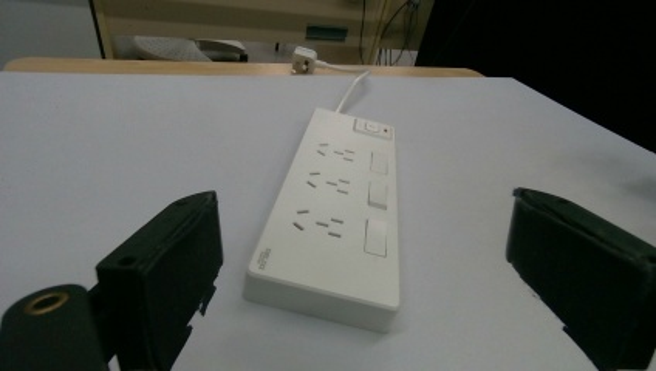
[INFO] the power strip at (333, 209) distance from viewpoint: 22.8 centimetres
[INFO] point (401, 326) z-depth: 19.4 centimetres
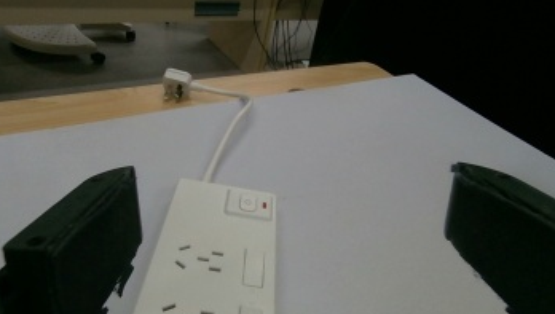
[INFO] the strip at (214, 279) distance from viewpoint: 22.3 centimetres
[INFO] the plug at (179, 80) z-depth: 44.4 centimetres
